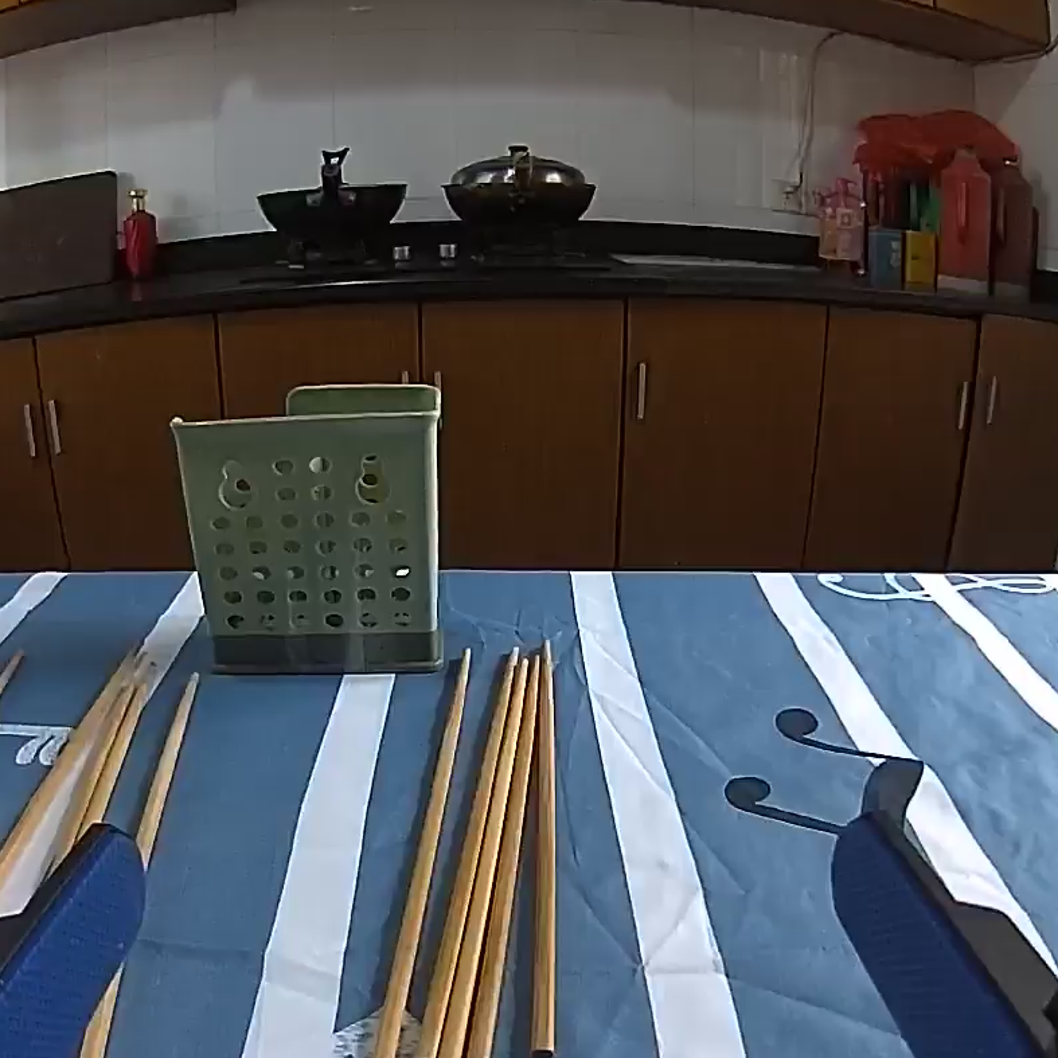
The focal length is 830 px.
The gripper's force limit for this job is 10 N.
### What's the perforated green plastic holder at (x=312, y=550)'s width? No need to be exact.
5 inches.

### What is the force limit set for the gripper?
The gripper's force limit is 10 N.

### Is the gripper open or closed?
It is open.

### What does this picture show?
A gripper with blue-padded jaws reaches over a blue and white striped tablecloth holding wooden chopsticks and a green perforated holder, with a kitchen counter and two woks behind.

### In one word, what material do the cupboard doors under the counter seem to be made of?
Wood

